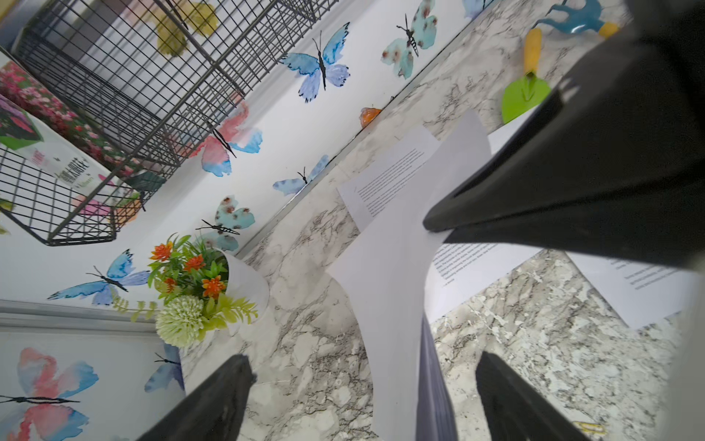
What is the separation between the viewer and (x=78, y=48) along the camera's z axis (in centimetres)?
27.2

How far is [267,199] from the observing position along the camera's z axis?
549 mm

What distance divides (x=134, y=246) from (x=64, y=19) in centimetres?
33.0

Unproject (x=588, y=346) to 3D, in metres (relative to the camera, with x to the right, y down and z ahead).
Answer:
(0.269, 0.131, 0.285)

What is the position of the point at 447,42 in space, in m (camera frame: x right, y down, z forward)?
(0.210, -0.391, 0.565)

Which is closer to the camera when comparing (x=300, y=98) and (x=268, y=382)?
(x=268, y=382)

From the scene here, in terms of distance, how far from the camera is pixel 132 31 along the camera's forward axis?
11.52 inches

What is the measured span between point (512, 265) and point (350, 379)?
0.927 ft

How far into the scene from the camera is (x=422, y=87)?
20.61 inches

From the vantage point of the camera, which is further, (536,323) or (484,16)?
(484,16)

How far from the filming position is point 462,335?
33.8cm

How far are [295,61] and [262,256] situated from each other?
1.178 feet

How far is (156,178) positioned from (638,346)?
558 millimetres

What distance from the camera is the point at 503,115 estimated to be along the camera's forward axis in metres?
0.411

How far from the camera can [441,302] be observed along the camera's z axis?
363 millimetres

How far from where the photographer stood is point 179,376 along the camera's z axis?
563 mm

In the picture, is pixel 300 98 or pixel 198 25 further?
pixel 300 98

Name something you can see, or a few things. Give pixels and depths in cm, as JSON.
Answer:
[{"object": "green trowel", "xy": [524, 97], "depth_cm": 40.0}]
